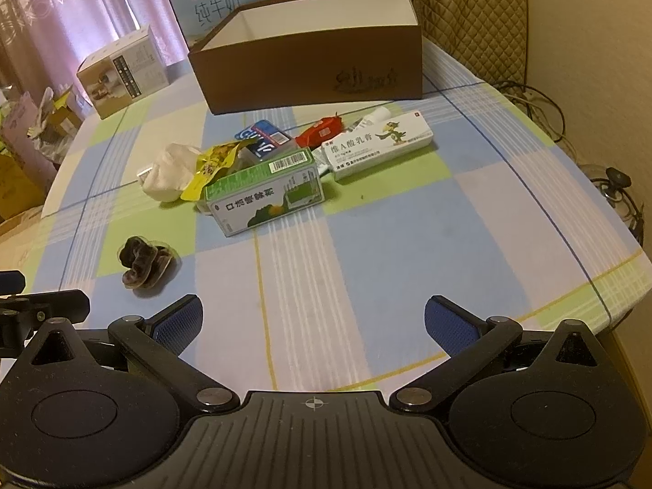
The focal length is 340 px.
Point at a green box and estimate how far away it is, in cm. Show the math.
Pixel: (270, 190)
Opposite edges: (211, 212), (318, 172)
Size in the image = √((318 - 211)² + (212 - 172)²) = 114 px
Actual size ≈ 11.4 cm
Depth = focal length · actual size / size in the image = 340 · 11.4 / 114 = 34.0 cm
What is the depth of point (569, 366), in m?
0.055
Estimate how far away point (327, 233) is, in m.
0.340
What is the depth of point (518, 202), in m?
0.311
